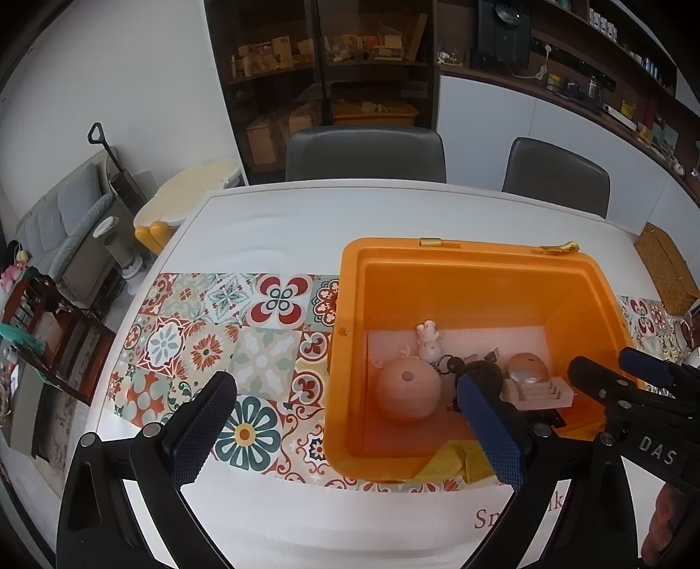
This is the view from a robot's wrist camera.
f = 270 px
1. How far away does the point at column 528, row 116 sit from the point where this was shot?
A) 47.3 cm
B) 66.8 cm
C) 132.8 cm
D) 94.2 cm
B)
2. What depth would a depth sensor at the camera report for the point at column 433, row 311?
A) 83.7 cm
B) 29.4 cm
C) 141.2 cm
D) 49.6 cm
B)
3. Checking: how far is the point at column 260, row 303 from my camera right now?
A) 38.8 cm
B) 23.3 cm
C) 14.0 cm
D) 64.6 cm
A)
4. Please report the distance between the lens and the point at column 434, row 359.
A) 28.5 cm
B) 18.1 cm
A)
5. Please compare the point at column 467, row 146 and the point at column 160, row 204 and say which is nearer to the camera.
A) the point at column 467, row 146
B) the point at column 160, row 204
A)
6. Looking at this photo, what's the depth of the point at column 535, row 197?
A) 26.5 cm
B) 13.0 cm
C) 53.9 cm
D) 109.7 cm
C)
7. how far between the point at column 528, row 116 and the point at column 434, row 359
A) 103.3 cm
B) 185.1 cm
A)
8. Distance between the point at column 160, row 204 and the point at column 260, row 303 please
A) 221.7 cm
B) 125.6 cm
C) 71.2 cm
B)
